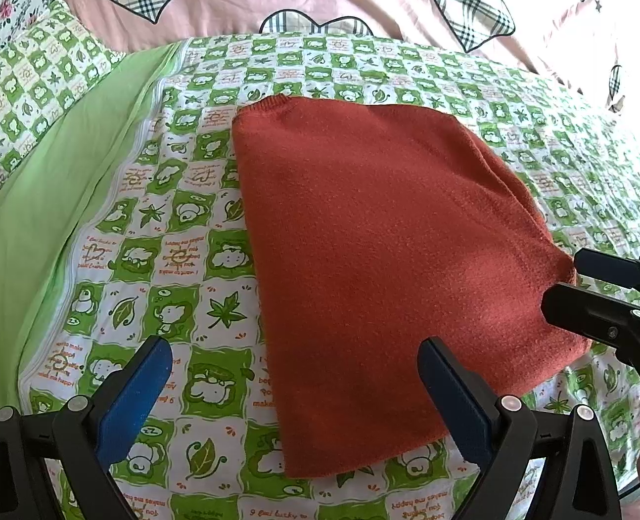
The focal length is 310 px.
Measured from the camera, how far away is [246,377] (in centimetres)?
17.3

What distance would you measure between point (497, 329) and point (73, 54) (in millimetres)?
685

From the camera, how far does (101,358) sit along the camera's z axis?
165 millimetres

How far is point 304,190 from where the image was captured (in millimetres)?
236

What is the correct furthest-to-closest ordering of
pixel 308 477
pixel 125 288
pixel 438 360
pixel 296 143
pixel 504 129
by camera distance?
pixel 504 129, pixel 296 143, pixel 125 288, pixel 308 477, pixel 438 360

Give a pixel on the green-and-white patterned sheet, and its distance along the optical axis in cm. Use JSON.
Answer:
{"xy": [182, 236], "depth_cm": 23.2}

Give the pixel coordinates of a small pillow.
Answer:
[23, 87]

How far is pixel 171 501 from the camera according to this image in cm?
11.9

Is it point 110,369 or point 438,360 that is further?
point 110,369

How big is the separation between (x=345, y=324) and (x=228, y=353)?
3.01 inches

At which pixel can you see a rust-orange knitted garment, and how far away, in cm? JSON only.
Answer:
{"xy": [379, 256], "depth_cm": 19.9}

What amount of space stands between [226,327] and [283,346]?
0.148 ft

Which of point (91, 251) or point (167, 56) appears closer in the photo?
point (91, 251)

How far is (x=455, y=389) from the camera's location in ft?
0.275

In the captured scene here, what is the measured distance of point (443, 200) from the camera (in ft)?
0.754

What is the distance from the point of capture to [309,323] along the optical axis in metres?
0.178

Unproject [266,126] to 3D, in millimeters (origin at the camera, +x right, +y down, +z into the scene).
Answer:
(-52, -135, 284)

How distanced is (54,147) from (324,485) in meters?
0.524

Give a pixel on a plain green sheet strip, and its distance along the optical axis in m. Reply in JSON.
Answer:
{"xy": [38, 226], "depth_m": 0.240}

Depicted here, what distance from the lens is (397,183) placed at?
239 mm

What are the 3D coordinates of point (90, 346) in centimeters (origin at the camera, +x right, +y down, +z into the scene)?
(-16.3, 6.4, 16.8)
